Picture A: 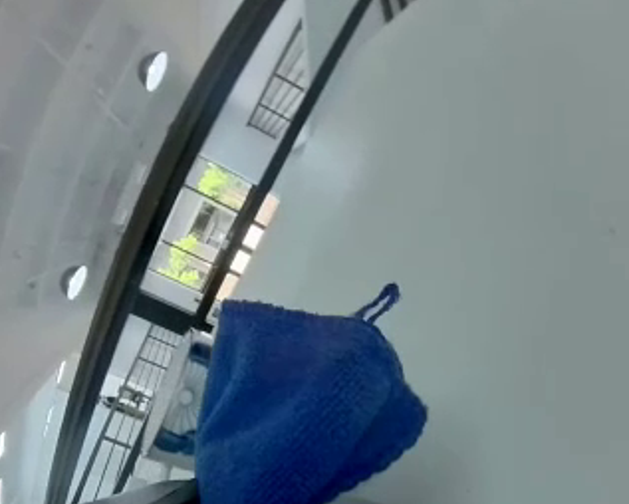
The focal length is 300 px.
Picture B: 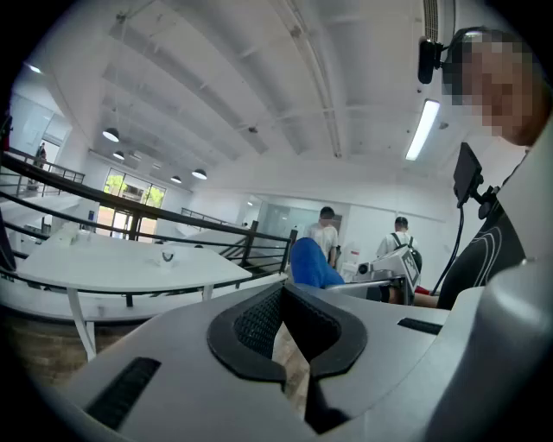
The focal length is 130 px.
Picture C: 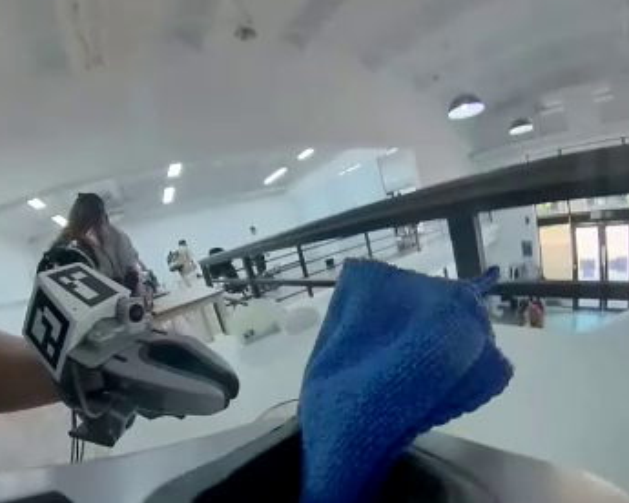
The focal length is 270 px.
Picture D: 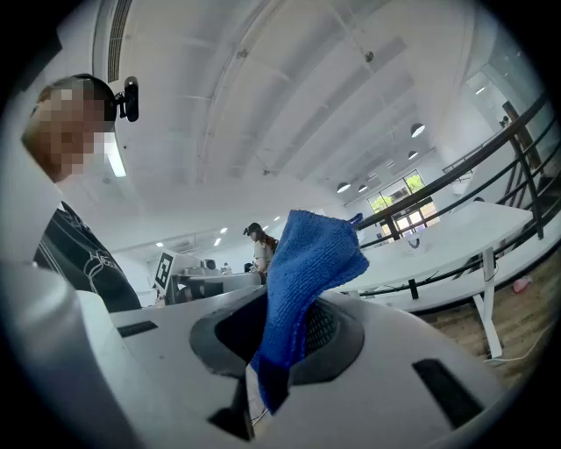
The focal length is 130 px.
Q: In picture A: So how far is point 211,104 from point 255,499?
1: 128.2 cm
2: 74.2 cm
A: 2
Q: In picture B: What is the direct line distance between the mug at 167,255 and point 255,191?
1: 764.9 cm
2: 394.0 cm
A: 2
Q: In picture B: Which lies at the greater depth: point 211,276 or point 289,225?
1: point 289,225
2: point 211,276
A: 1
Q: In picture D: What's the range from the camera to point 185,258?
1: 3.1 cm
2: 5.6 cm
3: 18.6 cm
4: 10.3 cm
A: 3
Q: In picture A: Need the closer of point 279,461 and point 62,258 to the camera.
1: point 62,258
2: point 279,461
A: 2
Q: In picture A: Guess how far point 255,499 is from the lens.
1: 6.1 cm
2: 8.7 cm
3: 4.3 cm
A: 1
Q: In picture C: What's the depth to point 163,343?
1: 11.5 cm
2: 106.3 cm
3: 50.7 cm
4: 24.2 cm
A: 4
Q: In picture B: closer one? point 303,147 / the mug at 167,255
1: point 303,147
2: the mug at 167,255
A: 2
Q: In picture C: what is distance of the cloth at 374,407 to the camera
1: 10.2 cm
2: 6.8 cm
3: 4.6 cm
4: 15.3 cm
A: 2
